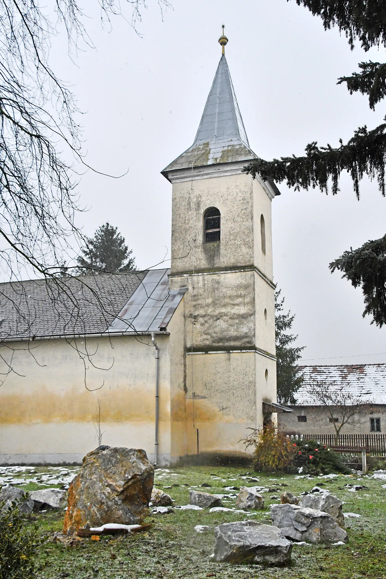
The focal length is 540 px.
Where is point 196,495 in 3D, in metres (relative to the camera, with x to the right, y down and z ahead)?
(0.06, 3.35, 8.77)

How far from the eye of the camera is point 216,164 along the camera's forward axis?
19.7 metres

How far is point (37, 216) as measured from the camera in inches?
191

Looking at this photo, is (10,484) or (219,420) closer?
(10,484)

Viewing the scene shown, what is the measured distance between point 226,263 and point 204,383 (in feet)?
14.0

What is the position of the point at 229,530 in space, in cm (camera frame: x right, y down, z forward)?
(39, 264, 590)

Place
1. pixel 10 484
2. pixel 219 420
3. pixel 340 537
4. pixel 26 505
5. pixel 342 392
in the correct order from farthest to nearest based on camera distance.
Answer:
pixel 342 392 > pixel 219 420 > pixel 10 484 > pixel 26 505 > pixel 340 537

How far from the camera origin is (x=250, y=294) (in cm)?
1853

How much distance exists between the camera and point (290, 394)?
3216 centimetres

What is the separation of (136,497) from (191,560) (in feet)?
5.22

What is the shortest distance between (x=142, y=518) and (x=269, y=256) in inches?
599

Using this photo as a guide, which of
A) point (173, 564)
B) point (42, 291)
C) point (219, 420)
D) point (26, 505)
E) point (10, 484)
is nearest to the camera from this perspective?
point (173, 564)

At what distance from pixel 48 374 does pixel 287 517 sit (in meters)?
13.0

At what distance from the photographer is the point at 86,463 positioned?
24.1 feet

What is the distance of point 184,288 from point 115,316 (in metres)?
13.6

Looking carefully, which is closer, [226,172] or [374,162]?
[374,162]

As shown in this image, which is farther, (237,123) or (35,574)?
(237,123)

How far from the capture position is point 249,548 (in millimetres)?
5684

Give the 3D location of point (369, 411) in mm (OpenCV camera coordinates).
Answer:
(10816, 7469, 33125)

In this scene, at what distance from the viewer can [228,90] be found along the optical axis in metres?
22.5

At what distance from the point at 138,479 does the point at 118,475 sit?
284mm

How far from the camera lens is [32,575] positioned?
4.19 meters

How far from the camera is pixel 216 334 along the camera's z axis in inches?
731
